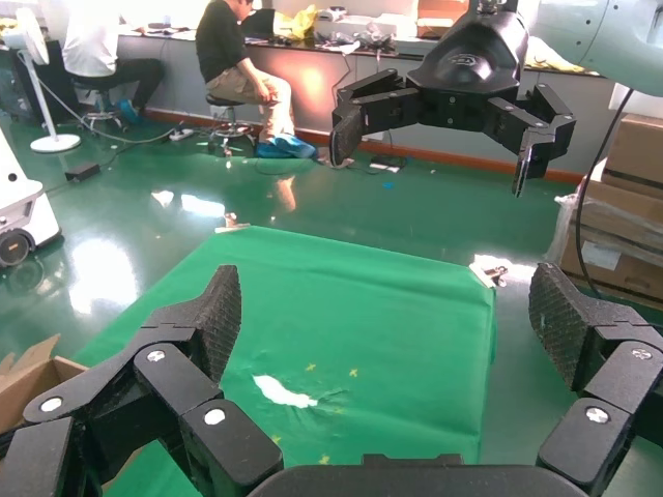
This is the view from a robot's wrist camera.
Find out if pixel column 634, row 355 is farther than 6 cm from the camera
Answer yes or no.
yes
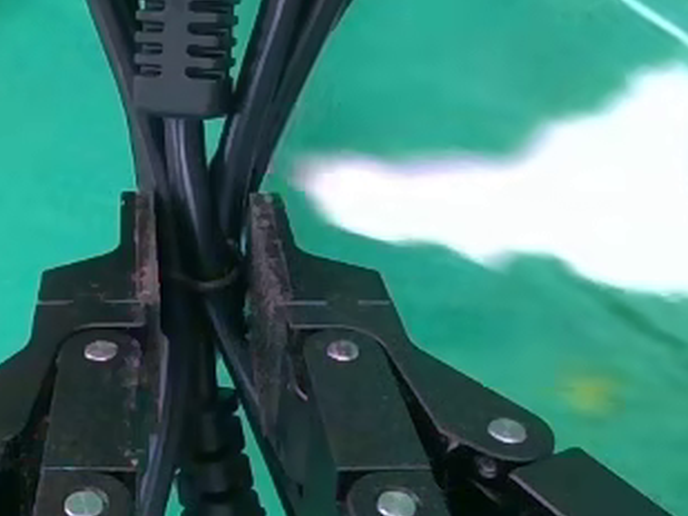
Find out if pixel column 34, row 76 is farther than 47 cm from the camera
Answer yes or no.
no
